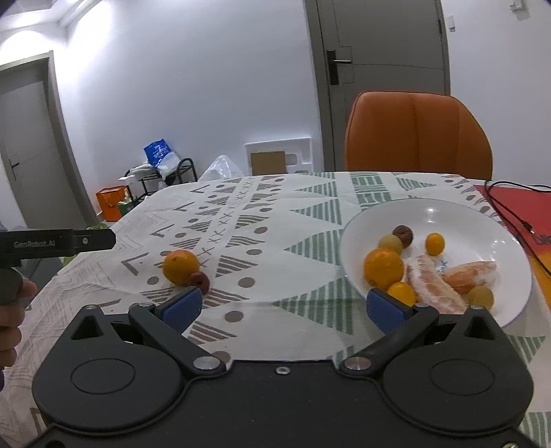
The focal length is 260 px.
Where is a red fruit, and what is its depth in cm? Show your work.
Pixel: (198, 279)
Endpoints: (191, 274), (209, 288)
Apparent size = sqrt((209 - 191)**2 + (288 - 274)**2) = 23 px
Real size ~ 2.4 cm
Depth = focal length * real size / apparent size = 260 * 2.4 / 23 = 27.1 cm
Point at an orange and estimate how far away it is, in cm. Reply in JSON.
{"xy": [180, 263], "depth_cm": 26.0}
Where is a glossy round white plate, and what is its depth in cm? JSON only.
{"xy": [473, 237], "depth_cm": 23.6}
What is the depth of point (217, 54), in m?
1.405
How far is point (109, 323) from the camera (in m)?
0.066
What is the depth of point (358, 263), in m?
0.231
